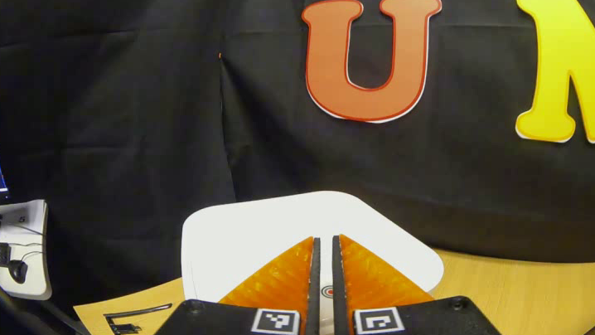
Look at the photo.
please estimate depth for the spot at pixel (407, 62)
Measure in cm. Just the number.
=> 40.7
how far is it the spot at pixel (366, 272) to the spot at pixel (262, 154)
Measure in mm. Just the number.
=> 618
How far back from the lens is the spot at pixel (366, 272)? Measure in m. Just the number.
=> 0.111
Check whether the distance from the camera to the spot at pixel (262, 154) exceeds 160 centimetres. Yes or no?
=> No.
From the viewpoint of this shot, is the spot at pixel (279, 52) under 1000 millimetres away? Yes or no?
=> Yes.
